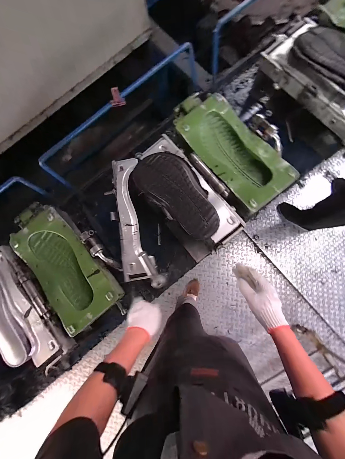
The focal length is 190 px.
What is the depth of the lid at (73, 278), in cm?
56.1
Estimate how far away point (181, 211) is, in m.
0.490
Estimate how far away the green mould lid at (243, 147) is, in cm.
55.3
